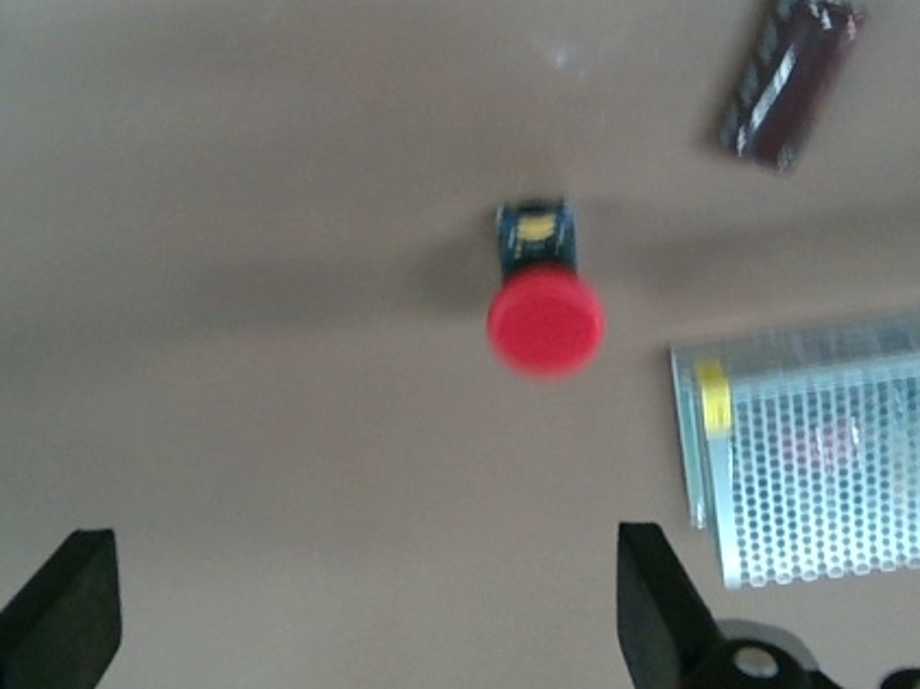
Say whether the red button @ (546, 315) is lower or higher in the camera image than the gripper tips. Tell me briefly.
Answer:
In the camera image, the red button @ (546, 315) appears higher than the gripper tips.
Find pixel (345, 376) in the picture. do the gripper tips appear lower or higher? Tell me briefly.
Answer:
The gripper tips are lower in the picture.
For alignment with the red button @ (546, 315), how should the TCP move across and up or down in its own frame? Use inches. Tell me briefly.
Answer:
Shift 2.0 inches to the right and 0.8 inches up.
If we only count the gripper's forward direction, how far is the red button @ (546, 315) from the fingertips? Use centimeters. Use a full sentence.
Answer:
To be level with the red button @ (546, 315), the gripper must still advance 12.5 centimeters.
